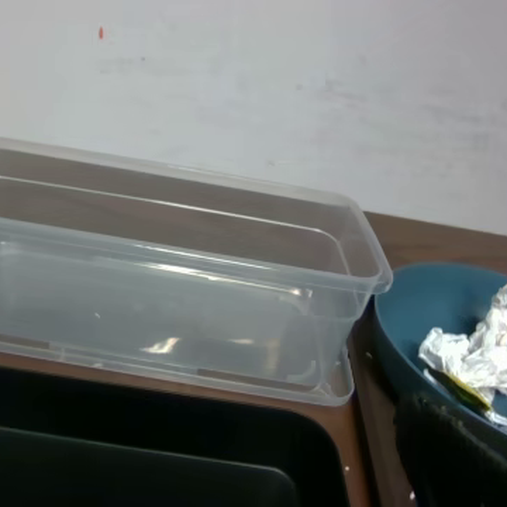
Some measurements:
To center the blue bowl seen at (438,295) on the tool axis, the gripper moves 0.222 metres right and 0.142 metres down.
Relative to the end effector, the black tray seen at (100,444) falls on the left.
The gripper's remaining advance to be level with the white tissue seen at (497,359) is 0.192 metres.
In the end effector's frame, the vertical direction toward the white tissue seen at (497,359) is down.
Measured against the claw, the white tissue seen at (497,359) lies right.
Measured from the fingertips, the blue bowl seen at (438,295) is 0.387 metres away.
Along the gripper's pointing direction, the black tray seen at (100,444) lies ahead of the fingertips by 0.120 metres.
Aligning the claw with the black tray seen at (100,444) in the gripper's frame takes 0.054 metres left and 0.146 metres down.
